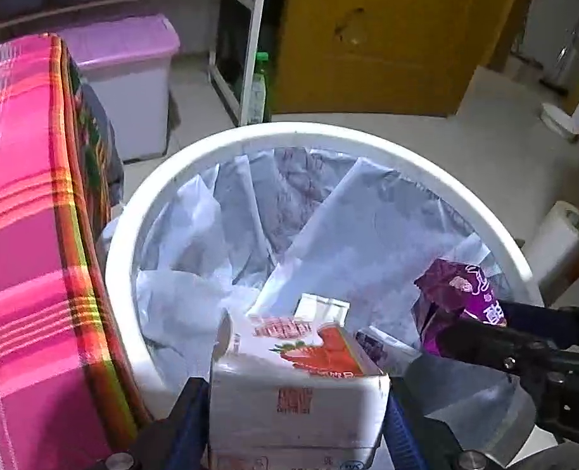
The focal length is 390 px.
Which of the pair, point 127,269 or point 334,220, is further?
point 334,220

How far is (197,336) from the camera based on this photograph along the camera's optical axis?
0.781 ft

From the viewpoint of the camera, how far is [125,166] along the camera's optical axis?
0.942m

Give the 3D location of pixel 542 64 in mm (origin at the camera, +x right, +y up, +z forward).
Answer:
(2018, 1466, 2465)

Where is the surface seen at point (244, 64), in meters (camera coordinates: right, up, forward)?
(-0.118, 0.454, 0.956)

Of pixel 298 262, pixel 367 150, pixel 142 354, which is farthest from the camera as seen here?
pixel 298 262

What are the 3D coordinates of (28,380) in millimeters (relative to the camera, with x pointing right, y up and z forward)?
(-83, -43, 97)

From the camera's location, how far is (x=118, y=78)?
0.745 metres

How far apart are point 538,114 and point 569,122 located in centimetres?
20.8

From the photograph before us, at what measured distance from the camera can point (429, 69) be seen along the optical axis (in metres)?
1.266

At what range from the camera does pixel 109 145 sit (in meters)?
0.460

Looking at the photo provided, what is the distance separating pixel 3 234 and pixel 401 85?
1371 mm

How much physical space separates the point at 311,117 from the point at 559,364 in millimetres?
1201

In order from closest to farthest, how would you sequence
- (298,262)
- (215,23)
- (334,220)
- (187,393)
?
(187,393), (334,220), (298,262), (215,23)

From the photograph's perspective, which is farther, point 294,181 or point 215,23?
point 215,23

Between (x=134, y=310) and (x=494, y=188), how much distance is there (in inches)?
51.17

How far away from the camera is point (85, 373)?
0.103m

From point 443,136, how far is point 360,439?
1.439 m

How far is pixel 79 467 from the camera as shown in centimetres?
8.3

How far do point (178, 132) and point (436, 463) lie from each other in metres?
1.124

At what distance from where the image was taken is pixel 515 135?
1.580 meters

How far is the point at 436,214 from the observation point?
0.270 meters

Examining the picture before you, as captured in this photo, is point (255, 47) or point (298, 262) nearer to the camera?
point (298, 262)
